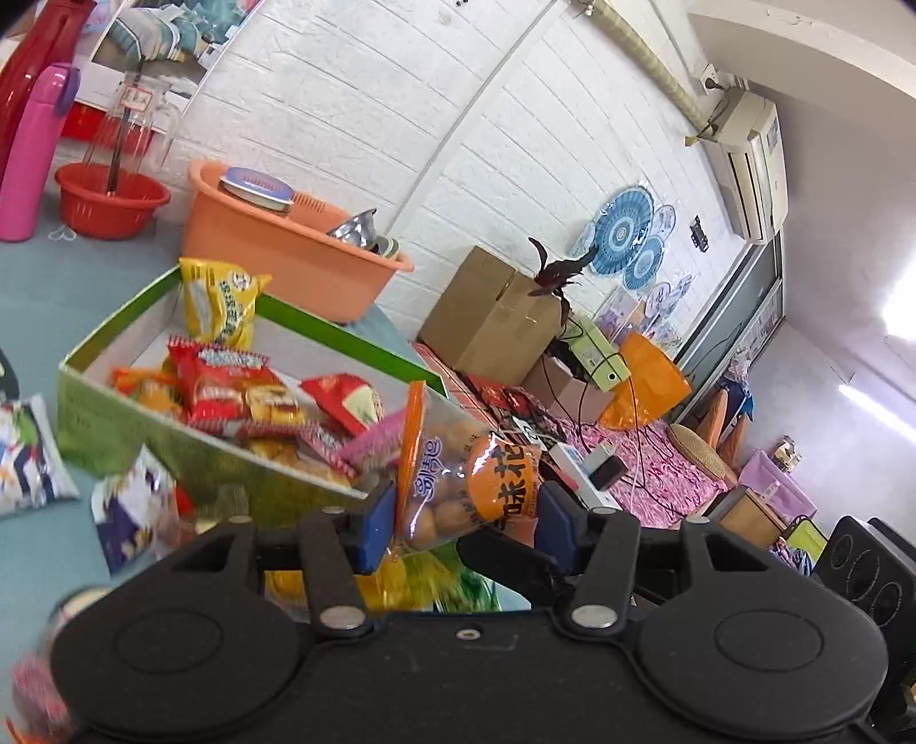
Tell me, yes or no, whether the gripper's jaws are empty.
No, they hold a snack packet.
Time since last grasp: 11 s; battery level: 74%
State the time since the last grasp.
11 s
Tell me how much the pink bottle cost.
I can't tell what the pink bottle cost from the photo.
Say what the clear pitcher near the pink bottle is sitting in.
The clear pitcher is sitting in a small red plastic basin.
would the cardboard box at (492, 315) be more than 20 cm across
Yes.
